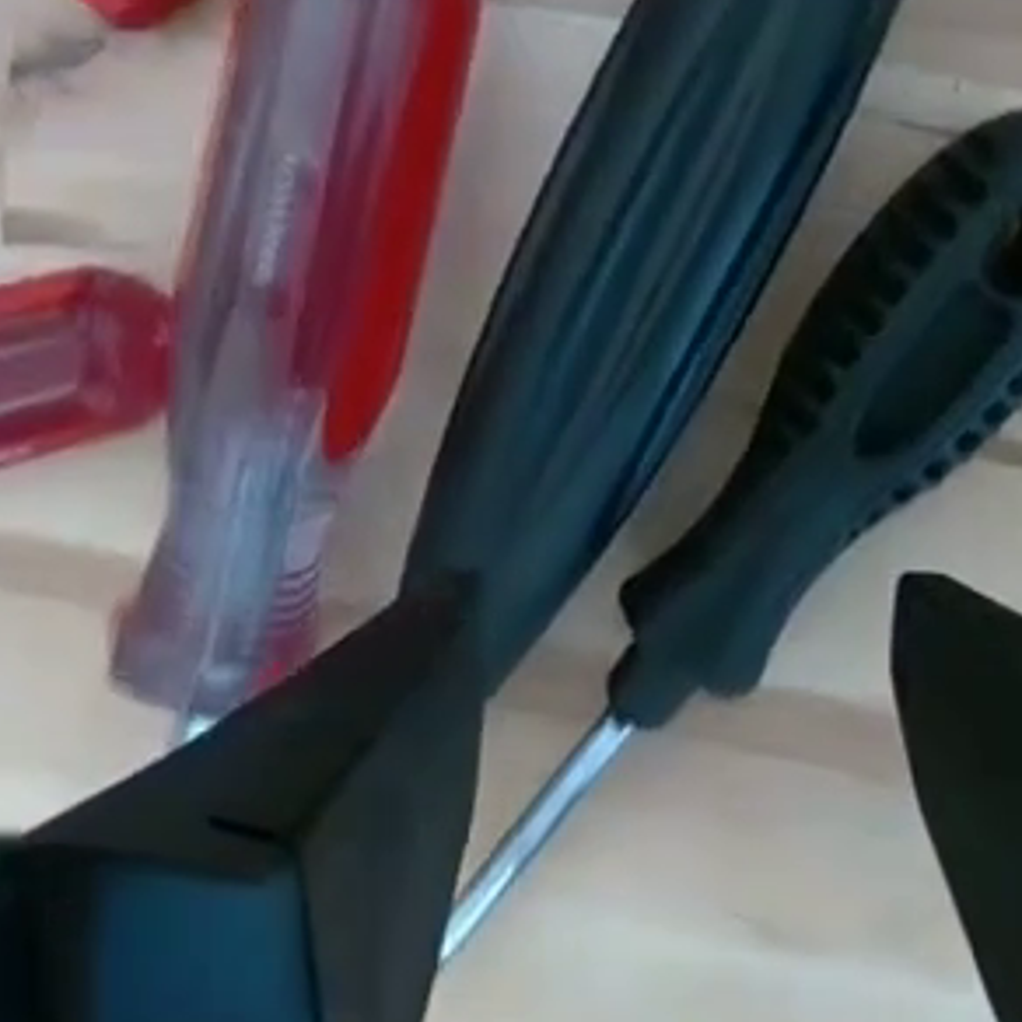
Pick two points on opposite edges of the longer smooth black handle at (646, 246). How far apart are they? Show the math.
Physical size ≈ 2.6 cm
Opposite edges: (544, 195), (754, 300)
Apparent size = sqrt((754 - 544)^2 + (300 - 195)^2) = 235 px
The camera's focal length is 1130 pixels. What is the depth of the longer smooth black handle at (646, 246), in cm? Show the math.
Distance = focal length * physical size / apparent size = 1130 * 2.6 / 235 = 12.5 cm
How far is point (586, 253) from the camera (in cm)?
12.3
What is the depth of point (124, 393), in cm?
15.3
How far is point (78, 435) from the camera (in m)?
0.156
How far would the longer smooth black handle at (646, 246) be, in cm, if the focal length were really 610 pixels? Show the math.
Distance = focal length * physical size / apparent size = 610 * 2.6 / 235 = 6.7 cm
